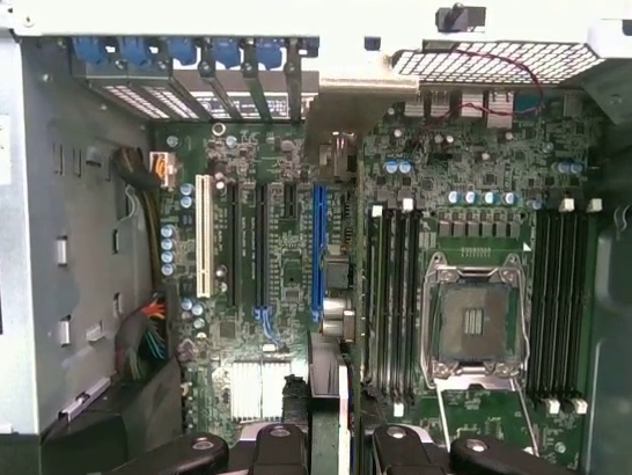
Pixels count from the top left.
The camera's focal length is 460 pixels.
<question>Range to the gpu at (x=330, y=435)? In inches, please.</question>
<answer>4.9 inches.</answer>
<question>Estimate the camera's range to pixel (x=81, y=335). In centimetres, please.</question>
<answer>22.6 centimetres.</answer>
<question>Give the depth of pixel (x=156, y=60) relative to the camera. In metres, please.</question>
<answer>0.215 metres.</answer>
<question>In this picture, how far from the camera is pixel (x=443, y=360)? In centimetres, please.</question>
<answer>33.7 centimetres.</answer>
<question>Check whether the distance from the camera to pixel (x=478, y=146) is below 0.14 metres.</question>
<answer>No.</answer>
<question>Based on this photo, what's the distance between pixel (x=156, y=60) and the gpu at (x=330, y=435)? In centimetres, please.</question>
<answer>18.2 centimetres.</answer>
